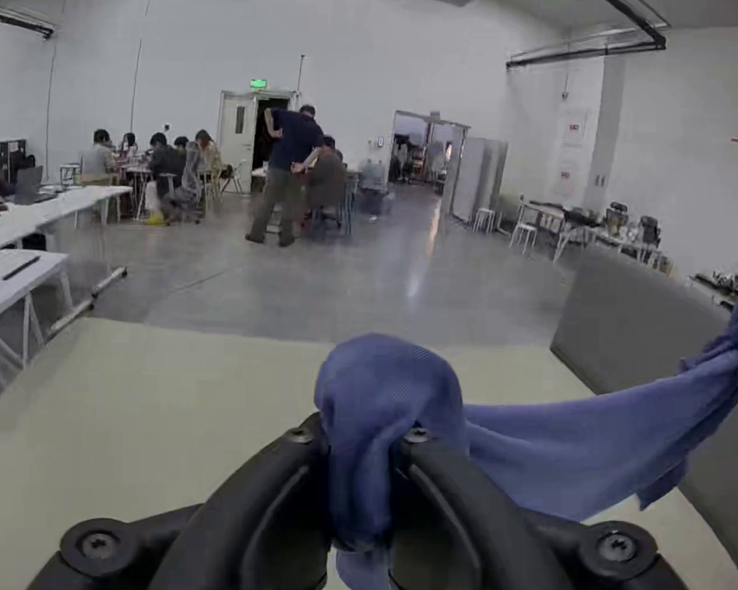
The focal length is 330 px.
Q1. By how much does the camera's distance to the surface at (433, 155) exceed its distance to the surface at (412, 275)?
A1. Roughly 3.79 m.

